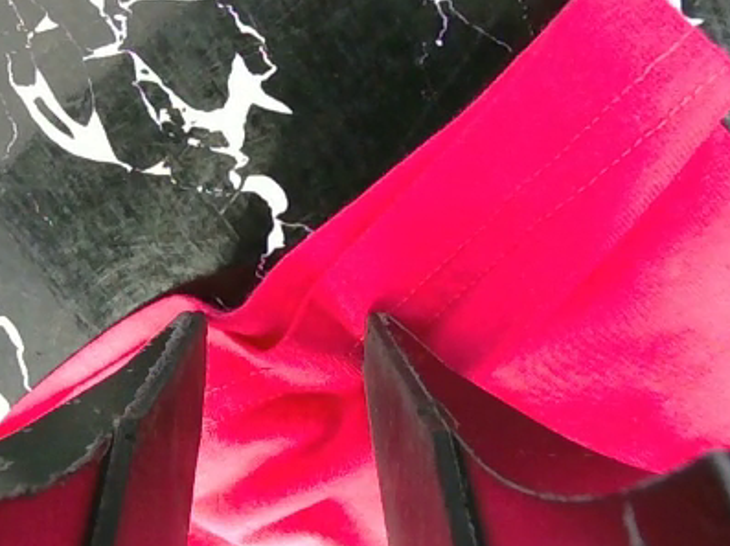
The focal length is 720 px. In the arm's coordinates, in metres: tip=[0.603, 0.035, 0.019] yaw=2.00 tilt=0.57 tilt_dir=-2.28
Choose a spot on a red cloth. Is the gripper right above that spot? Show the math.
Red cloth: pixel (583, 245)
Spot straight below the gripper: (283, 326)
Offset right in the picture ~ 0.057 m
Offset up in the picture ~ 0.023 m
Picture right, in the arm's axes = (cos(yaw), sin(yaw)) = (cos(2.00), sin(2.00)) = (-0.416, 0.909)
Picture up, in the arm's axes = (-sin(yaw), cos(yaw)) = (-0.909, -0.416)
Move = offset right * picture right + offset up * picture up = 0.057 * (-0.416, 0.909) + 0.023 * (-0.909, -0.416) = (-0.045, 0.042) m
Target = tip + move = (0.603, 0.035) + (-0.045, 0.042) = (0.558, 0.077) m
Distance to move = sqrt((-0.045)**2 + 0.042**2) = 0.062 m
Lined up (within 0.02 m)? 0.062 >= 0.02, so no
